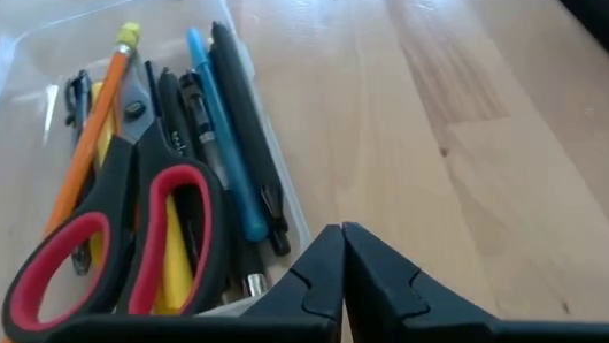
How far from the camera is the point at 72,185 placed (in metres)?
0.150

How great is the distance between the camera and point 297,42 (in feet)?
0.761

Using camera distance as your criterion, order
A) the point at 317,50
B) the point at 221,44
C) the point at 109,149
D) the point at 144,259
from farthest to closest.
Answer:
the point at 317,50 > the point at 221,44 > the point at 109,149 > the point at 144,259

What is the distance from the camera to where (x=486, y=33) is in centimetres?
21.4

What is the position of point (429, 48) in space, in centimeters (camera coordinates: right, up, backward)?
(7.0, 6.9, -21.2)

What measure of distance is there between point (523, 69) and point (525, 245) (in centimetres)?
10.2

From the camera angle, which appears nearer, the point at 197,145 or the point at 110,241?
the point at 110,241

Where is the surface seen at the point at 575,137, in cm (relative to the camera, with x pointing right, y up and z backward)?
(11.7, 1.5, -16.3)

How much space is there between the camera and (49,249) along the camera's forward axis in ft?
0.413

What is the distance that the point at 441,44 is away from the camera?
21.3cm

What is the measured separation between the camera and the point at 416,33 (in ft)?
0.728

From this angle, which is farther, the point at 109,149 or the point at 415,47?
the point at 415,47

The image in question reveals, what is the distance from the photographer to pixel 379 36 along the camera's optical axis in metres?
0.225

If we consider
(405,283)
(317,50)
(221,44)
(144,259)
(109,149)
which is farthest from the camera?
(317,50)

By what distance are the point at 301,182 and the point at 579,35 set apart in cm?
17.3

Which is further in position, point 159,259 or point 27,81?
point 27,81

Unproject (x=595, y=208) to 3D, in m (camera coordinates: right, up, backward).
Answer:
(0.110, -0.014, -0.142)

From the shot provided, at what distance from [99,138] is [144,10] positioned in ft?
0.528

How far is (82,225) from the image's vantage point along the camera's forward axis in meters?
0.130

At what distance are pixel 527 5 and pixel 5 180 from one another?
0.309 m

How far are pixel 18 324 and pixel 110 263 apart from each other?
3.0 cm

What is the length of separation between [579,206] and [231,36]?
0.588ft

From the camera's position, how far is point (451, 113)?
18.0 centimetres
